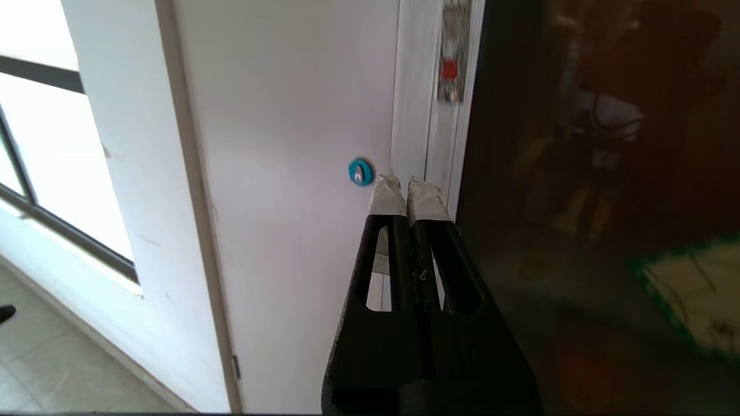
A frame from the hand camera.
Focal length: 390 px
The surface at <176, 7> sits 30.2 inches from the camera.
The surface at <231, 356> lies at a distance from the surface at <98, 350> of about 41.5 inches.
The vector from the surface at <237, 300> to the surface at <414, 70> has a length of 35.0 inches.
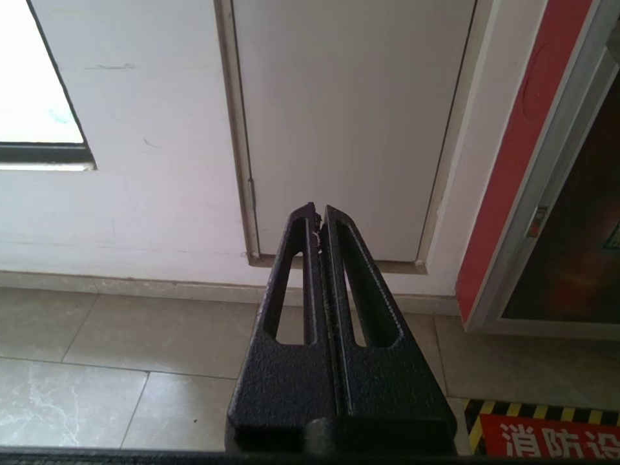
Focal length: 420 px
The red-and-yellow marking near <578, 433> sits 45.2 inches from the camera.
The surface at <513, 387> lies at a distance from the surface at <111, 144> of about 51.7 inches.
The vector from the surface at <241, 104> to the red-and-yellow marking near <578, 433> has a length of 48.2 inches.
